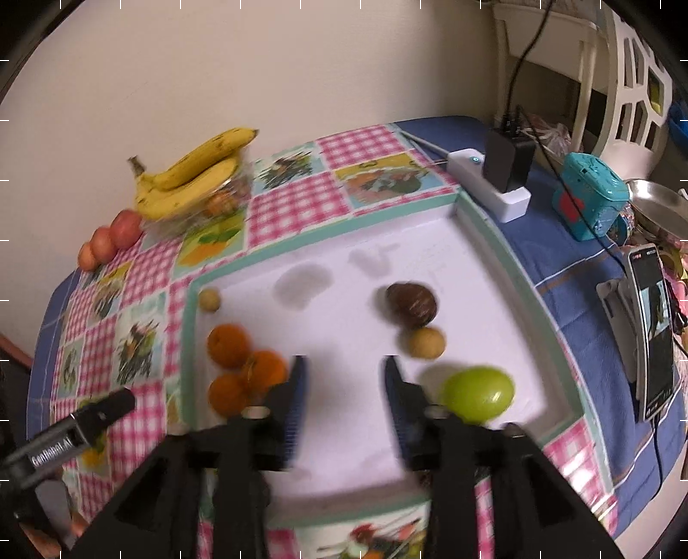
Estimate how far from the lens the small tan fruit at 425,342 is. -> 177 mm.
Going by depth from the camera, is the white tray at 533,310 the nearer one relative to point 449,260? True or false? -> true
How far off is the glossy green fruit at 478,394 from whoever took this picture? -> That's 138 mm.
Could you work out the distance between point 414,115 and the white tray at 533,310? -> Somewhere around 436 mm.
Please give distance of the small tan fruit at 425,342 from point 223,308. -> About 197 mm.
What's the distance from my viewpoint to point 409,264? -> Its depth is about 235 mm.
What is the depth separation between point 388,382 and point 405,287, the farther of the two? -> About 98 mm further away.
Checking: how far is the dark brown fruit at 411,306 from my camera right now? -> It's roughly 183 mm from the lens.
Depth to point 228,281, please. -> Roughly 260 mm.
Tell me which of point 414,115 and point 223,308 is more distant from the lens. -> Point 414,115 is further away.
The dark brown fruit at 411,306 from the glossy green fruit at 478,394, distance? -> The distance is about 77 mm.
